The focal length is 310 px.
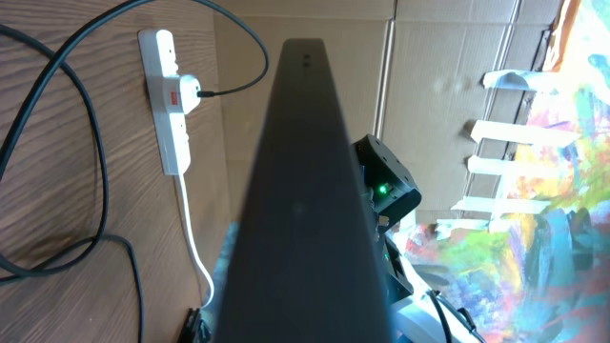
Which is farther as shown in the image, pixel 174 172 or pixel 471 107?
pixel 471 107

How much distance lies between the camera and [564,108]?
888mm

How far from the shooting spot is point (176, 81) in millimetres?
409

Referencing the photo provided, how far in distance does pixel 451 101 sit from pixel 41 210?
909mm

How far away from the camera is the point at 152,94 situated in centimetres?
41.9

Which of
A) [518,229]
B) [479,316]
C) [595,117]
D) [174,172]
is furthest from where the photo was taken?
[479,316]

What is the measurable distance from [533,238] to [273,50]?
1.081m

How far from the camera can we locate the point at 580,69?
33.14 inches

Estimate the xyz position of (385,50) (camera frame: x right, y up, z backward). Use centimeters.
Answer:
(20.7, 31.6, -80.5)

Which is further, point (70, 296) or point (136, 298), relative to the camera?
point (136, 298)

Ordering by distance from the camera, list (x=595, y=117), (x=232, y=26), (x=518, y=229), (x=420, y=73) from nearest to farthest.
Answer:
(x=232, y=26)
(x=420, y=73)
(x=595, y=117)
(x=518, y=229)

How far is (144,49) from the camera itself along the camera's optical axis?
39.9 cm

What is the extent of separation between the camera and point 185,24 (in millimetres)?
564

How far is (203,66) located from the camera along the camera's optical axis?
67.2 cm

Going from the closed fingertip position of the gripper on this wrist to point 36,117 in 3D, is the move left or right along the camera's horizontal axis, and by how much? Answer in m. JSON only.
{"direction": "left", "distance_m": 0.209}

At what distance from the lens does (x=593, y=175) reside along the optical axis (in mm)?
982

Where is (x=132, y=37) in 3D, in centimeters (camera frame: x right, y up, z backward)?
(-21.5, 16.6, -37.9)

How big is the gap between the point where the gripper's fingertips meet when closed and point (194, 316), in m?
0.582

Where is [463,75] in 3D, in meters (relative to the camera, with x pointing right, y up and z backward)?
(0.430, 0.262, -0.839)

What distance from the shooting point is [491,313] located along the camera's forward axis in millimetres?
1227

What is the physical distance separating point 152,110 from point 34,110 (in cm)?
19.7

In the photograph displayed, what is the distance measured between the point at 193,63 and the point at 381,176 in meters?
0.516

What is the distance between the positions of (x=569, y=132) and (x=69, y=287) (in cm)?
121.5

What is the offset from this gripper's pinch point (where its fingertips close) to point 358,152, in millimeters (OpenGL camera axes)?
(41, 48, -139)

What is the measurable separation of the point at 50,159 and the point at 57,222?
54 mm

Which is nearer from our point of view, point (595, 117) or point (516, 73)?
point (516, 73)

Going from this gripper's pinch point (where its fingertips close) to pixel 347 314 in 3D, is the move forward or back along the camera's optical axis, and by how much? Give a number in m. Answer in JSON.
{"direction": "back", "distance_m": 0.055}
